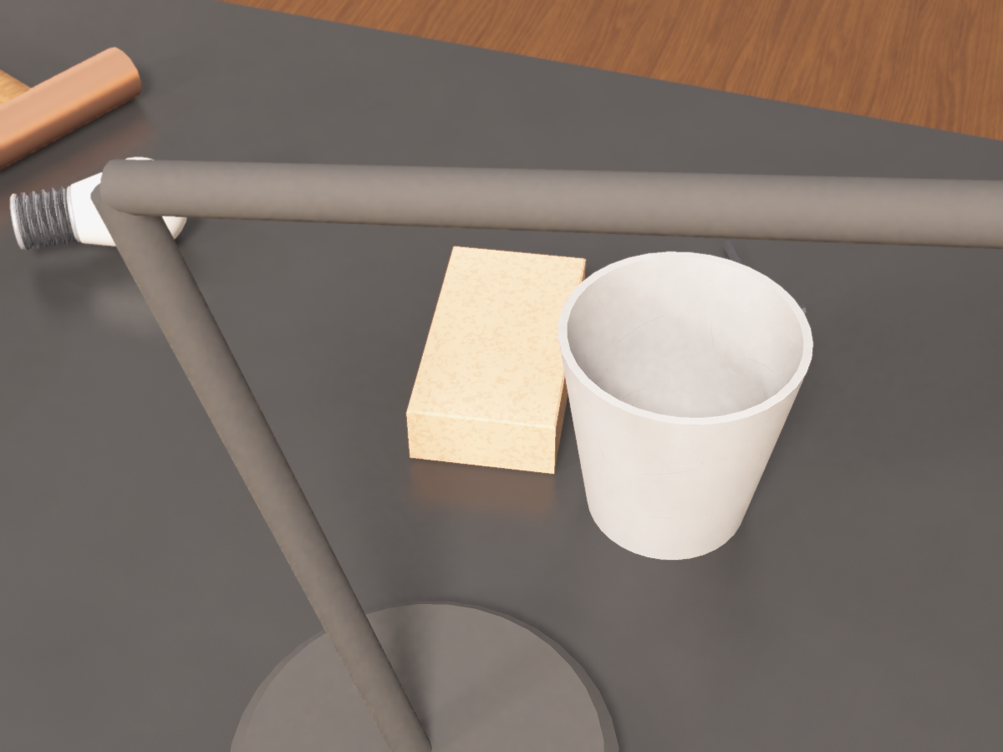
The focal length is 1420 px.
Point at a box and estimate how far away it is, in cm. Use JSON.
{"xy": [495, 363], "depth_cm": 54.9}
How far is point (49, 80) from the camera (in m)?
0.69
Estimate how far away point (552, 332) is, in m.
0.56
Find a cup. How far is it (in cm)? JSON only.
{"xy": [682, 368], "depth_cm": 53.1}
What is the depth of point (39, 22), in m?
0.78
